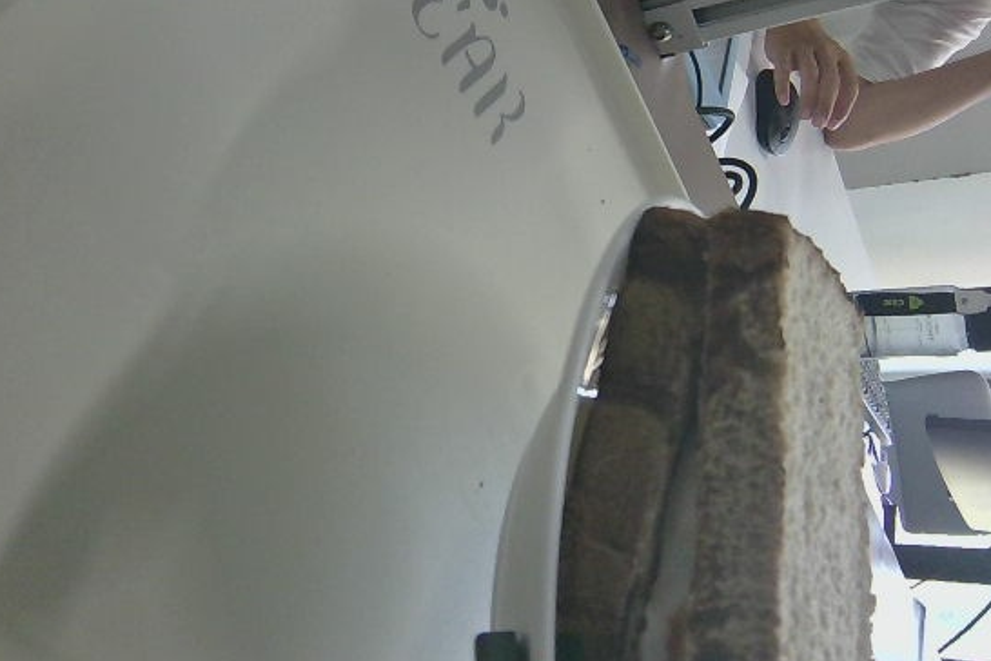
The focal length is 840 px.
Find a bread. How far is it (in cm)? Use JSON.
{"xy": [755, 315], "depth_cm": 14.7}
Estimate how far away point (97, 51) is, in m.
0.15
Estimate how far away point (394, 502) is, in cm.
20.7
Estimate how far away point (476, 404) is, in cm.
24.2
